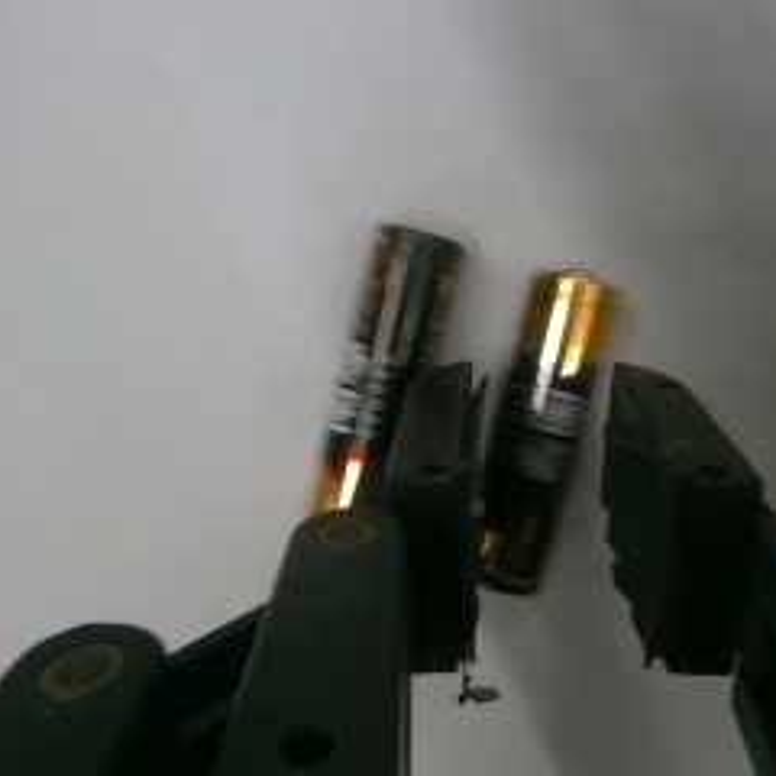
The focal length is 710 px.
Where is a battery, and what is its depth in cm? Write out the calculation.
Location: (412, 266)
Edges: (340, 364), (409, 383)
Apparent span = √((409 − 340)² + (383 − 364)²) = 72 px
Physical span ≈ 1.1 cm
Depth = focal length × physical span / apparent span = 710 × 1.1 / 72 = 10.8 cm
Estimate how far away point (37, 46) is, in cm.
11.2
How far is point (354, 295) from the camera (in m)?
0.12
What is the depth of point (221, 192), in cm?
11.4
